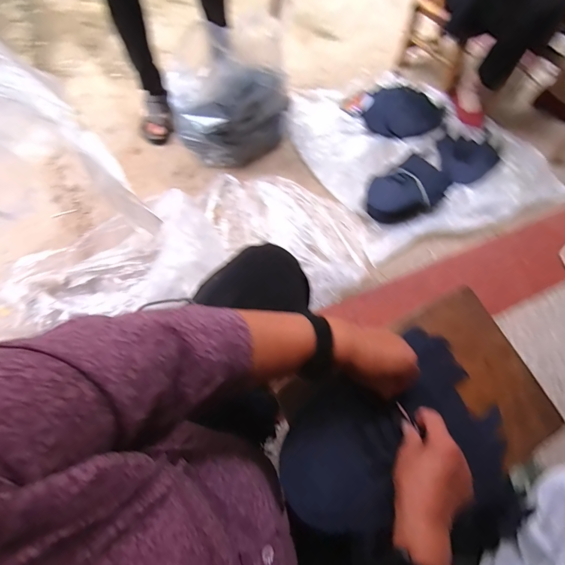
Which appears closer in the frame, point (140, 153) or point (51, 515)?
point (51, 515)

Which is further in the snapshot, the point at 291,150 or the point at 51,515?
the point at 291,150

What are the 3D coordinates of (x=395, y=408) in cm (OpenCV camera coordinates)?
(14.2, 15.9, 41.7)

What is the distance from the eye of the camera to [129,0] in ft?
3.10

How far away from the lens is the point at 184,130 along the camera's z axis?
3.441 feet

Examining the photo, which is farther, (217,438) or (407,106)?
(407,106)

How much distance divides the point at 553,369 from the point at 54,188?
1.59 metres

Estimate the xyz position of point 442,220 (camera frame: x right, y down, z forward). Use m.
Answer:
(0.495, -0.191, 1.022)

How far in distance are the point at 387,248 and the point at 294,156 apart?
1.601 ft

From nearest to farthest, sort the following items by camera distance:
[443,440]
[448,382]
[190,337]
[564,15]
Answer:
[190,337] < [443,440] < [448,382] < [564,15]

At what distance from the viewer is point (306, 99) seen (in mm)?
1331

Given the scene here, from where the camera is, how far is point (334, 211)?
1.07m

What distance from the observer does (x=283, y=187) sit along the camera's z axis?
1.09 m

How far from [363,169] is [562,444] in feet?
3.14

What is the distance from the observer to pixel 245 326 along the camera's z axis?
0.996 feet

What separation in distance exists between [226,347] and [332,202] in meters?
0.90

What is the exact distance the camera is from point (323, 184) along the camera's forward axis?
1145 millimetres

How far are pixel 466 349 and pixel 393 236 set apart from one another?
23.74 inches

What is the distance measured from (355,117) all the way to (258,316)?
118.1 cm

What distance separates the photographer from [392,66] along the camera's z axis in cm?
142.1

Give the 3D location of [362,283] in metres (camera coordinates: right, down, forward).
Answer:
(0.227, 0.002, 0.941)

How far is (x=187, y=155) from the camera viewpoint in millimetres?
1130

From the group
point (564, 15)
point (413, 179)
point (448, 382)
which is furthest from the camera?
point (564, 15)
